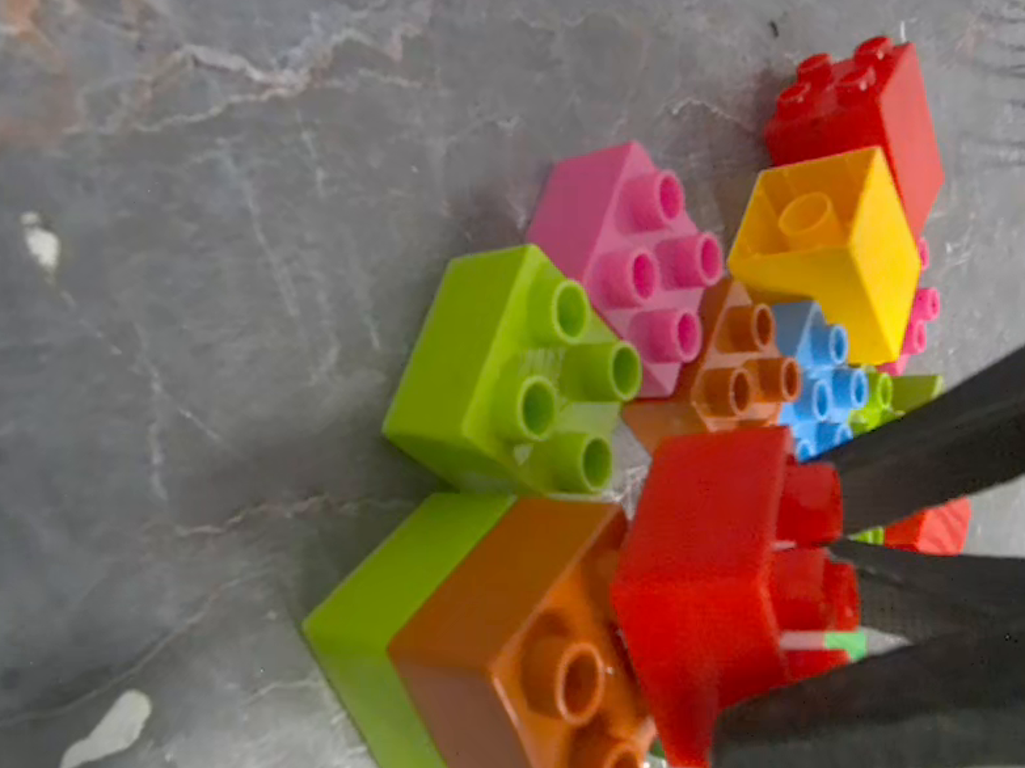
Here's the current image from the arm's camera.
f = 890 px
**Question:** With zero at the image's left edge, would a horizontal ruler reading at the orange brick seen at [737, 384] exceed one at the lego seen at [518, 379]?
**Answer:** yes

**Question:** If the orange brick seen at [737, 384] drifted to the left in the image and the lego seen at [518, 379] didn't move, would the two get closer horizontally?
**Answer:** yes

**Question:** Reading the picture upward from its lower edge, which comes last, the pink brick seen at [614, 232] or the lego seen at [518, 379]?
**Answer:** the pink brick

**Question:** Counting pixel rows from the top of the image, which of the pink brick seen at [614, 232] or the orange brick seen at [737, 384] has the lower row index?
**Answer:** the pink brick

